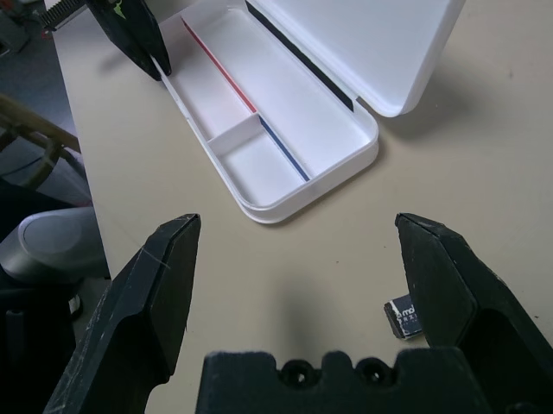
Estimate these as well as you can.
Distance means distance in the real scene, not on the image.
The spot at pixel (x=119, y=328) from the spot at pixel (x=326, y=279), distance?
108mm
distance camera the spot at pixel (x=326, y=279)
162mm
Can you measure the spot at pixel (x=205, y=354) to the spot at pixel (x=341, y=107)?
153mm
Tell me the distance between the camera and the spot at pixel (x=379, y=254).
161mm
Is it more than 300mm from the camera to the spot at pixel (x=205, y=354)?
no
